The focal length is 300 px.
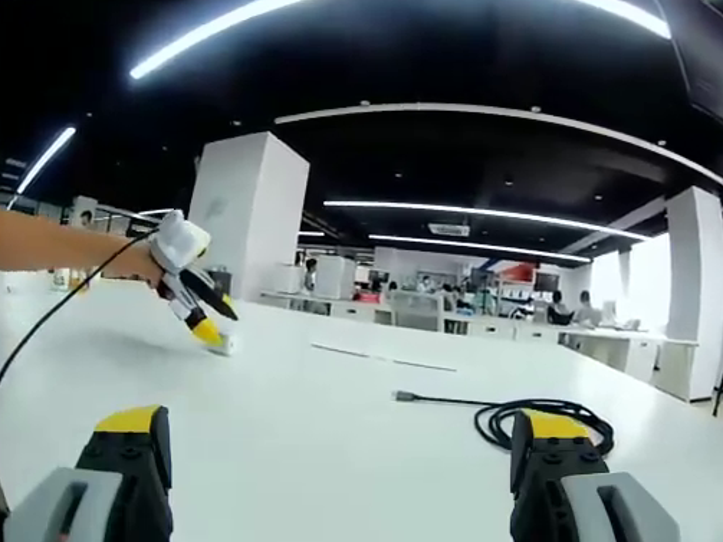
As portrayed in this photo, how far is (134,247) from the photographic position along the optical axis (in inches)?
13.49

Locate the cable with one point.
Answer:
(489, 410)

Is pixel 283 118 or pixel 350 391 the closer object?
pixel 350 391

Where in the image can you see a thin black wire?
(9, 363)

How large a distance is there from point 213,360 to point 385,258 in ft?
18.249

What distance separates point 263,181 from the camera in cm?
322.5

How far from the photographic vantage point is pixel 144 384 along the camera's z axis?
241 millimetres

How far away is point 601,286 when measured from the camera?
4791mm

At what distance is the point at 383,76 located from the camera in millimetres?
2352

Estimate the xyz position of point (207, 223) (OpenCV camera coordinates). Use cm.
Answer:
(-181.3, -58.1, 325.1)

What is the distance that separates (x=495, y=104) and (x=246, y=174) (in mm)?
2762

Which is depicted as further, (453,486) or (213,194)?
(213,194)

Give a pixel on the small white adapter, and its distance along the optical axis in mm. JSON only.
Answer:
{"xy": [226, 345], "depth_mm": 426}

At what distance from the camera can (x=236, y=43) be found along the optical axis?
189.5cm

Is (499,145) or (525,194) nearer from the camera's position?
(499,145)

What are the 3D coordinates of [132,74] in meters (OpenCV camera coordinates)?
(-2.046, -1.870, 1.741)

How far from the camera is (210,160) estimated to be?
337.9 centimetres

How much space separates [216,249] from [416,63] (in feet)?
9.216

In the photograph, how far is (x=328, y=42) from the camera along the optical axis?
1955 millimetres

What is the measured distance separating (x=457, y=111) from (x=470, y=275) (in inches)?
135.19
